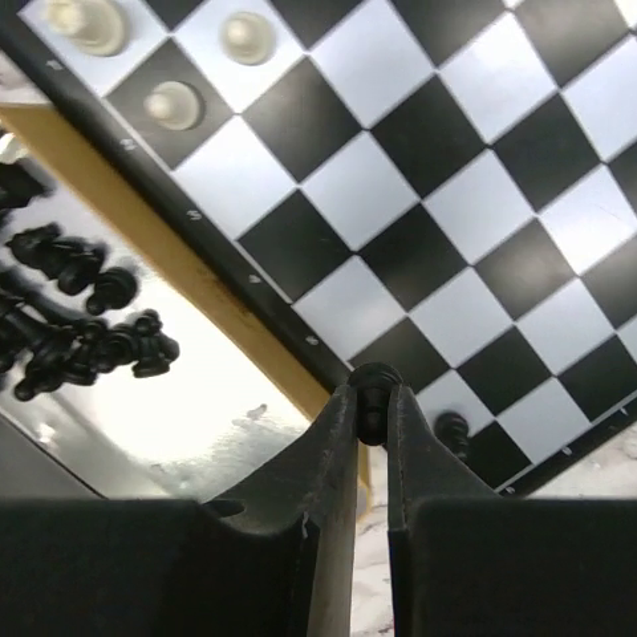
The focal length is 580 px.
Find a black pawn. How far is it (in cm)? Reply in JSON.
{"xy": [114, 285], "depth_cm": 22.1}
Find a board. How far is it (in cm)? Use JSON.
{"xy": [470, 189], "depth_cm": 21.5}
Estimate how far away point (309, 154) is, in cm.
20.5
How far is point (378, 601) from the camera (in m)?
0.305
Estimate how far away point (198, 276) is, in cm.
20.1
